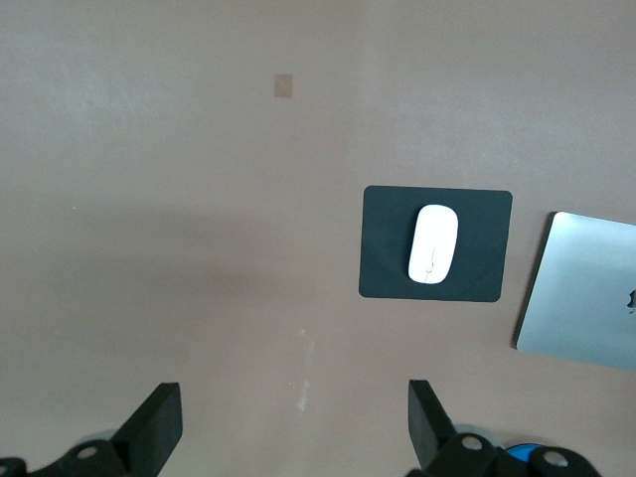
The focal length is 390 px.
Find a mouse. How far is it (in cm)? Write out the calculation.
Location: (435, 224)
Endpoints: (427, 283), (440, 204)
Apparent size = √((440 − 427)² + (283 − 204)²) = 80 px
True size ≈ 11.3 cm
Distance = focal length × true size / apparent size = 390 × 11.3 / 80 = 55.1 cm
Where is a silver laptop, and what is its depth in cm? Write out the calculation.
Location: (579, 317)
Endpoints: (575, 359), (599, 219)
Apparent size = √((599 − 575)² + (359 − 219)²) = 142 px
True size ≈ 21.3 cm
Distance = focal length × true size / apparent size = 390 × 21.3 / 142 = 58.5 cm
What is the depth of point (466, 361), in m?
0.588
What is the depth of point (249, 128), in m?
0.530
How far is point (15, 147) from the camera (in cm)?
54.3
